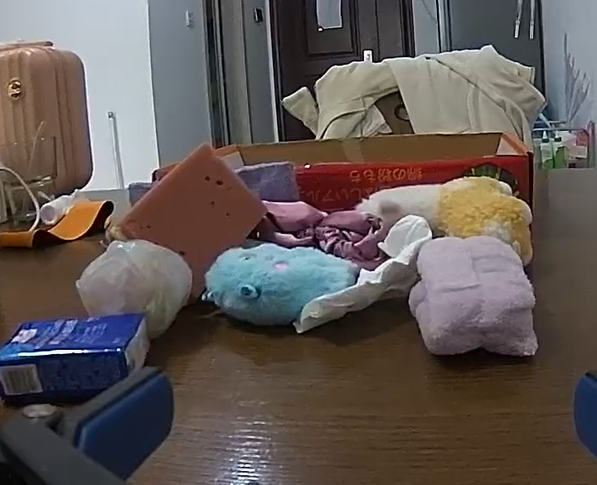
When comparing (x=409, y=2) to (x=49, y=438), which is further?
(x=409, y=2)

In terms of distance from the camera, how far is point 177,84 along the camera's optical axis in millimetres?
3333

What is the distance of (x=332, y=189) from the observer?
0.507 metres

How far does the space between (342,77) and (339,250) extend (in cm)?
107.7

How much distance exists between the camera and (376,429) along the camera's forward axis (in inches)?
9.41

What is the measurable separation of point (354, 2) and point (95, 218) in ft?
15.050

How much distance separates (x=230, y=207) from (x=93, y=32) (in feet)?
9.720

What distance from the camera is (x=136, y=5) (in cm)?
290.7

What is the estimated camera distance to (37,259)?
0.564 metres

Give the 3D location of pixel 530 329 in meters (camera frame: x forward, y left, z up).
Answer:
(0.275, -0.109, -0.042)

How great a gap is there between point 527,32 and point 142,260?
3.134 meters

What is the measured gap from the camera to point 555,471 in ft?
0.635

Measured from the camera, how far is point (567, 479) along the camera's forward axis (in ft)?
0.612

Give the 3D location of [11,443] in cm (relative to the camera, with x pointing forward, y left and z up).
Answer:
(7.9, 4.2, -2.9)

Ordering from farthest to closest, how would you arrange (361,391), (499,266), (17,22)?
(17,22)
(499,266)
(361,391)

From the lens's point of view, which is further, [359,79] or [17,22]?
[17,22]

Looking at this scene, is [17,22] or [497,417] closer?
[497,417]

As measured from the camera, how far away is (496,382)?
0.263 metres

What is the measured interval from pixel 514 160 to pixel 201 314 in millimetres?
270

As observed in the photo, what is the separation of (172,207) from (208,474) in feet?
0.709

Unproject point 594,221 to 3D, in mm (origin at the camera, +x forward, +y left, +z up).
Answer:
(515, -268, 18)

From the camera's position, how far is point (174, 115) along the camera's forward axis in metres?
3.292

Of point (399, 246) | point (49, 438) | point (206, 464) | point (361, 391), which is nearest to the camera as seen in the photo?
point (49, 438)
